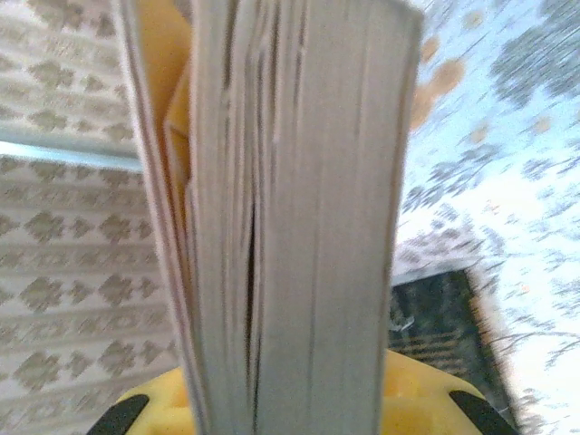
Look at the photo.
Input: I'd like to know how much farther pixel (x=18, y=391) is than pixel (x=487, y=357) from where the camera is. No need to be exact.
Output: Approx. 347 mm
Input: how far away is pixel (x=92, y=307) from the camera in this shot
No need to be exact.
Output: Approx. 732 mm
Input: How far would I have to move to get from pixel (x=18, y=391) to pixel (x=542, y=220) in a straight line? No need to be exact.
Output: Approx. 823 mm
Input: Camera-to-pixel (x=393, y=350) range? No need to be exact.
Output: Approx. 343 mm
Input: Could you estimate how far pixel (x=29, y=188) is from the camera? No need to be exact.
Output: Approx. 742 mm
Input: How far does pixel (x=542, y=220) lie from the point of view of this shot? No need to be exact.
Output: Approx. 260 mm
